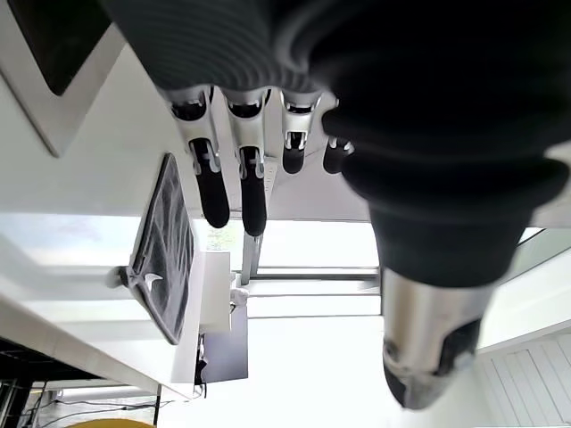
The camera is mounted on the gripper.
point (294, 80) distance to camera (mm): 72
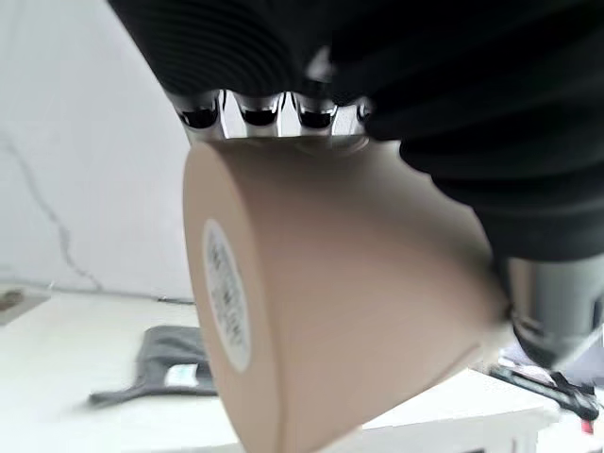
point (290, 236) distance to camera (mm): 75
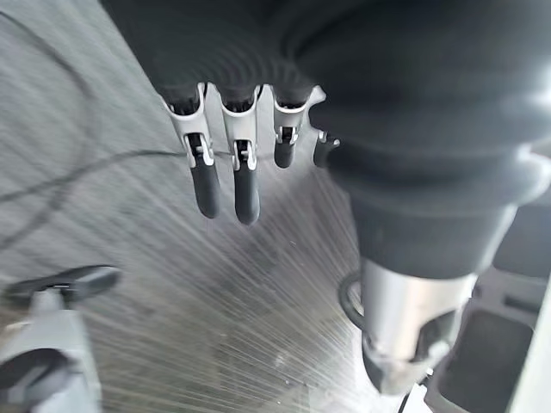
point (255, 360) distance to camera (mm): 1027
